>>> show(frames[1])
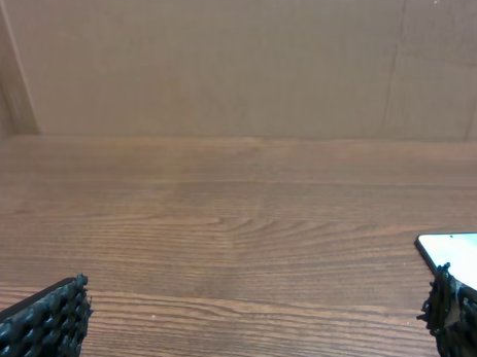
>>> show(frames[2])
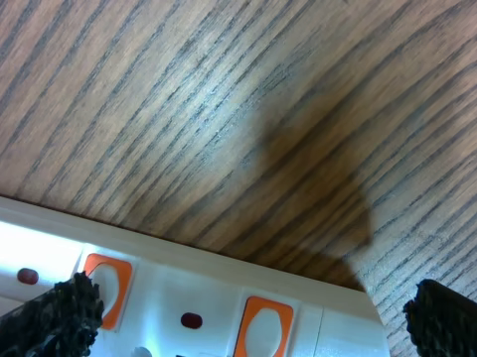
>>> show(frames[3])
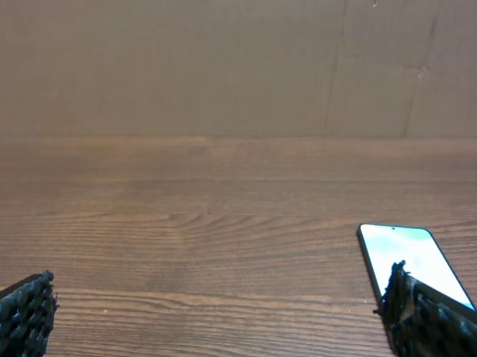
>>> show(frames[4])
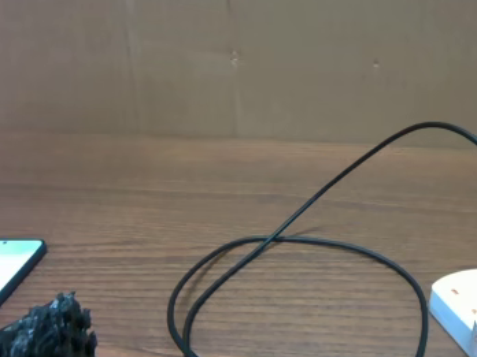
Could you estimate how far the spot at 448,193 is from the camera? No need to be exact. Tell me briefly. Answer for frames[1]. Approximately 430 mm.
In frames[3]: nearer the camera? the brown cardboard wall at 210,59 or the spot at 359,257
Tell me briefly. The spot at 359,257, by the look of it.
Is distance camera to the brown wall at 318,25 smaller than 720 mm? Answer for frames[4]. yes
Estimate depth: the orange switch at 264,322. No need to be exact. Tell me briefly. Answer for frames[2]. About 100 mm.
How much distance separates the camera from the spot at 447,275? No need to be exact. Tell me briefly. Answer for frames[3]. Around 318 mm.
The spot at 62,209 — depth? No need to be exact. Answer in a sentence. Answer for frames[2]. Its depth is about 126 mm.
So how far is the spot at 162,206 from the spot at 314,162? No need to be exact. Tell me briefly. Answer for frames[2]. 57 mm or so.
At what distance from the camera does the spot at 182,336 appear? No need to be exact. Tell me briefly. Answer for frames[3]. 260 mm, roughly.
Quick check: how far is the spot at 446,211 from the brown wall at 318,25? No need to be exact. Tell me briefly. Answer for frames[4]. Straight line: 285 mm.
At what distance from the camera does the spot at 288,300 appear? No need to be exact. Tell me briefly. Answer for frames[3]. Maybe 296 mm.
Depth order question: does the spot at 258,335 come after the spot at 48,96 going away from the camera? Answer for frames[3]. no
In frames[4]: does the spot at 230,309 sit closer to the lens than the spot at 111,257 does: yes
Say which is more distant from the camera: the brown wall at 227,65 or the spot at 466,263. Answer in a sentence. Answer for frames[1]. The brown wall at 227,65 is deeper.
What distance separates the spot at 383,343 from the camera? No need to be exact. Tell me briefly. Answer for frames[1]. Looks like 256 mm.
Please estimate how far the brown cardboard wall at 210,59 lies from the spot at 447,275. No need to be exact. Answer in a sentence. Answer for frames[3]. They're about 449 mm apart.
